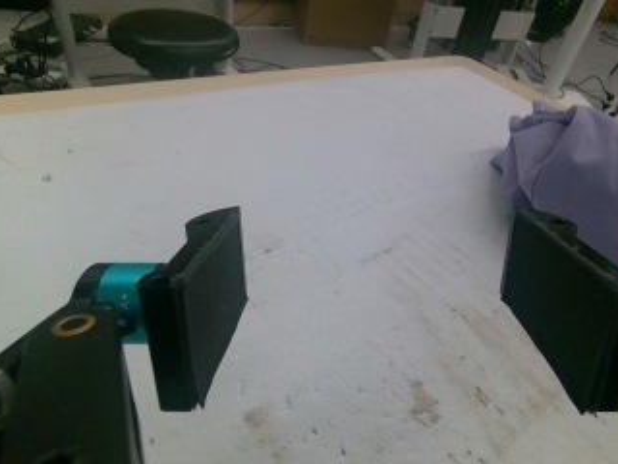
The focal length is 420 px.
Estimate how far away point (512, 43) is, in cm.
246.9
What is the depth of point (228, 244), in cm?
9.3
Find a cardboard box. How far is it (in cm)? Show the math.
Position in the image: (337, 24)
Opposite edges: (296, 24), (389, 24)
Apparent size = 389 - 296 = 93 px
True size: about 55.1 cm
Distance from the camera = focal length * true size / apparent size = 420 * 55.1 / 93 = 248.8 cm
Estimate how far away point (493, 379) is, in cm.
20.8
